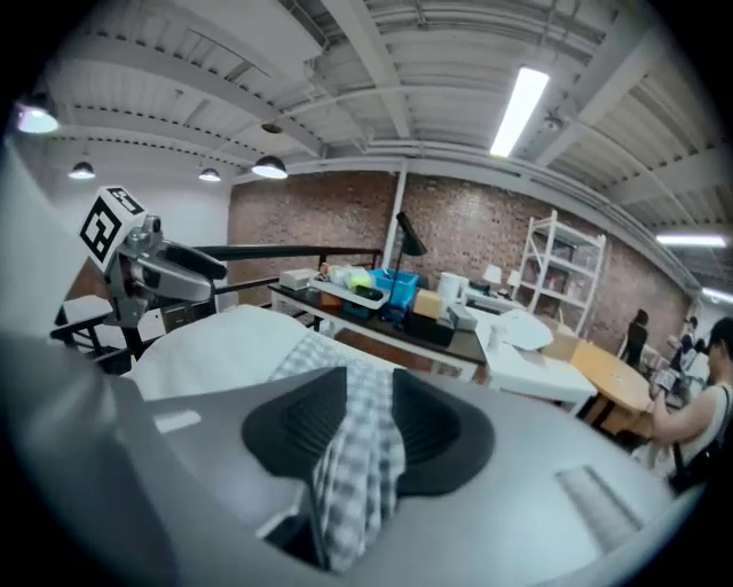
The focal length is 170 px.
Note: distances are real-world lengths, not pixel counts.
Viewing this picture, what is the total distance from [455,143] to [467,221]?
4.240ft

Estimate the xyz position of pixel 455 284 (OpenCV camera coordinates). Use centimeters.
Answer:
(59.6, -0.6, 112.9)

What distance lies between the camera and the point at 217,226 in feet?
14.58

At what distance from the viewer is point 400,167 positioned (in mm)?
2586

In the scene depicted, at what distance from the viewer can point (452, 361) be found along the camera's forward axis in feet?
2.10

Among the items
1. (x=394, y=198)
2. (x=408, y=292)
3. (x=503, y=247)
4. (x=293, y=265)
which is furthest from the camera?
(x=293, y=265)

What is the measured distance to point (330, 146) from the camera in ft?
9.95

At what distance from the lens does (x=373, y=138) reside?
96.91 inches

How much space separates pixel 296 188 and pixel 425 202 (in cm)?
293.4

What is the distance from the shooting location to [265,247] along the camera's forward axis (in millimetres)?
953

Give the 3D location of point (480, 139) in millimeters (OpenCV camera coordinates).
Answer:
(1609, -2124, 1789)

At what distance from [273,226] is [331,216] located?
1.86 m

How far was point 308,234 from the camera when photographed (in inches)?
141.27

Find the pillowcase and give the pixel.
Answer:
(364, 453)

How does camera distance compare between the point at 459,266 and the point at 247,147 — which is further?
the point at 247,147

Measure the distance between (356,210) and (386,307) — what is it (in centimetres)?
270.5

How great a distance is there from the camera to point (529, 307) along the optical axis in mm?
1659

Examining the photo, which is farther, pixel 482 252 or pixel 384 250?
pixel 384 250
